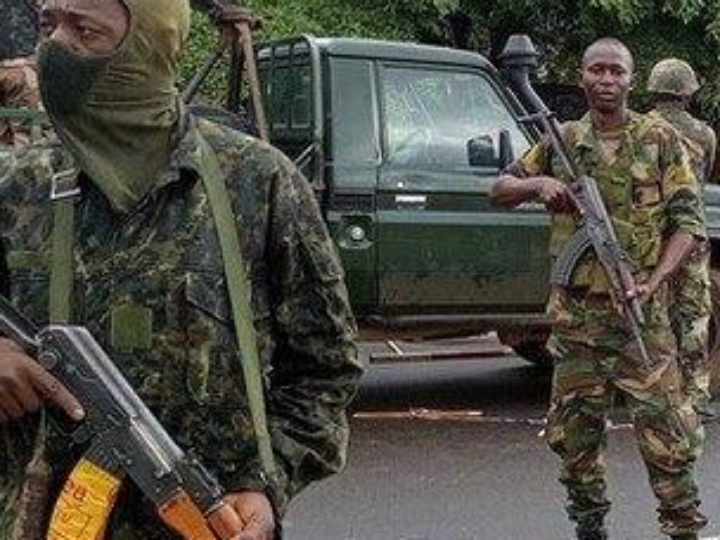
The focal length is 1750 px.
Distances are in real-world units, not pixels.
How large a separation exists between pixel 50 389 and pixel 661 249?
317cm

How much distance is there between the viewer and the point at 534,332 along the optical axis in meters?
9.08

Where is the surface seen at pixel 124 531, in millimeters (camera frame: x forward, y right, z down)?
(2677, -346, 387)

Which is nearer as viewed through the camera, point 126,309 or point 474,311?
point 126,309

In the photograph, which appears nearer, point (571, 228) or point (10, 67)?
point (571, 228)

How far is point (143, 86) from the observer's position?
2650mm

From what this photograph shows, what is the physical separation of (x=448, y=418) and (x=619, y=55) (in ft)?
12.1

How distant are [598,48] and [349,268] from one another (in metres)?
2.85

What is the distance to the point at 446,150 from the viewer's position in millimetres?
8397

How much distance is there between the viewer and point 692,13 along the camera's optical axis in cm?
1499

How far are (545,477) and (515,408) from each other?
1.76m

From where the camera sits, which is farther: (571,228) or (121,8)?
(571,228)

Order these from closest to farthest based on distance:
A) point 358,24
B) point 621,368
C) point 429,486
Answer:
1. point 621,368
2. point 429,486
3. point 358,24

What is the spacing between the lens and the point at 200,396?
8.78 feet

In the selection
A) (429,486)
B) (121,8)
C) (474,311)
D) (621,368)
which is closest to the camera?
(121,8)

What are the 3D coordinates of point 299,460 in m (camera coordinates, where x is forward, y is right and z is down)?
(2.74, -0.09, 0.29)

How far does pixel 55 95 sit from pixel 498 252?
5.90 m

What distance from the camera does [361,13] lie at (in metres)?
14.7

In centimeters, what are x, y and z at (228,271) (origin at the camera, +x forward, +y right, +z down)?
(264, -19, 0)

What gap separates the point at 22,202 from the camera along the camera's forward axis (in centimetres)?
277

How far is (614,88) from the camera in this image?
17.8ft

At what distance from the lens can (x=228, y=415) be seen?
2706 mm

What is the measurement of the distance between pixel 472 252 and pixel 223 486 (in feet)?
18.8
